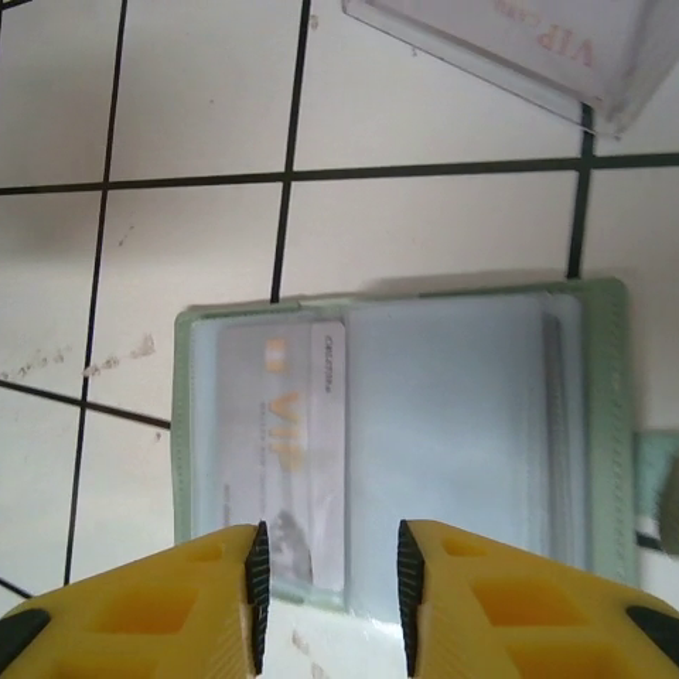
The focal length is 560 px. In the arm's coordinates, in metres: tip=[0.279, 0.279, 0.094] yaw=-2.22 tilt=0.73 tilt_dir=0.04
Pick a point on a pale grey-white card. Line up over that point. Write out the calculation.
Pale grey-white card: at (279, 453)
Spot straight below the gripper: (471, 479)
Gap right in the picture ≈ -0.066 m
Gap up in the picture ≈ 0.005 m
Picture right, in the arm's axes = (cos(yaw), sin(yaw)) = (cos(-2.22), sin(-2.22)) = (-0.605, -0.797)
Picture up, in the arm's axes = (-sin(yaw), cos(yaw)) = (0.797, -0.605)
Move = gap right * picture right + gap up * picture up = -0.066 * (-0.605, -0.797) + 0.005 * (0.797, -0.605) = (0.044, 0.050) m
Goal = tip + move = (0.279, 0.279) + (0.044, 0.050) = (0.323, 0.329) m
Distance to move = sqrt(0.044^2 + 0.050^2) = 0.067 m
Already lined up (within 0.02 m)? 0.067 >= 0.02, so no
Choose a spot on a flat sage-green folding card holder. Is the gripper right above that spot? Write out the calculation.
Flat sage-green folding card holder: at (463, 410)
Spot straight below the gripper: (471, 479)
Gap right in the picture ≈ -0.002 m
Gap up in the picture ≈ 0.020 m
Picture right, in the arm's axes = (cos(yaw), sin(yaw)) = (cos(-2.22), sin(-2.22)) = (-0.605, -0.797)
Picture up, in the arm's axes = (-sin(yaw), cos(yaw)) = (0.797, -0.605)
Move = gap right * picture right + gap up * picture up = -0.002 * (-0.605, -0.797) + 0.020 * (0.797, -0.605) = (0.017, -0.011) m
Goal = tip + move = (0.279, 0.279) + (0.017, -0.011) = (0.296, 0.268) m
Distance to move = sqrt(0.017^2 + (-0.011)^2) = 0.02025 m
Lined up (within 0.02 m)? 0.02025 >= 0.02, so no
